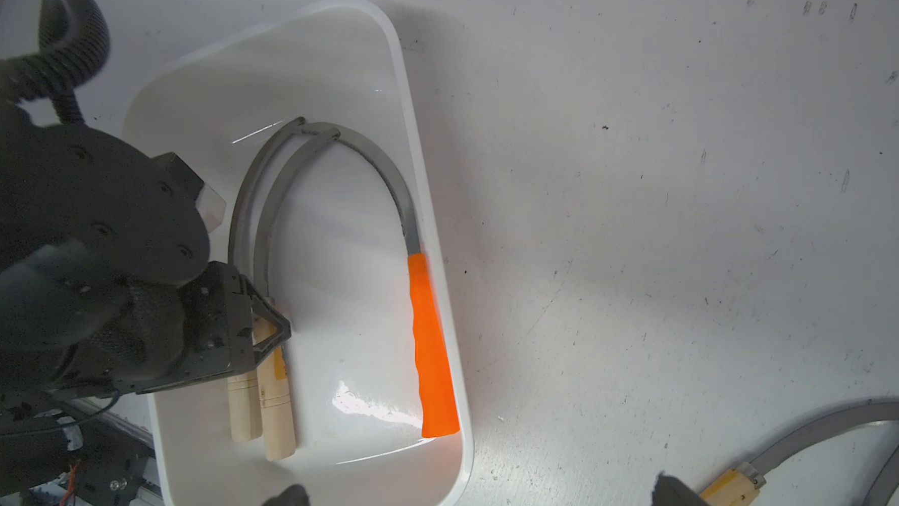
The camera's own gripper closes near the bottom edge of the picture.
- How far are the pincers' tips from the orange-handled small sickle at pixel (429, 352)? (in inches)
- Distance from the claw tips to the orange-handled small sickle at pixel (429, 352) is estimated at 7.4 inches.
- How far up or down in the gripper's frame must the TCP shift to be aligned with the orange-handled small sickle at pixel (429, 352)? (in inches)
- The up/down offset of the orange-handled small sickle at pixel (429, 352) from the tool axis, in the end effector's frame, is 2.9 inches down.
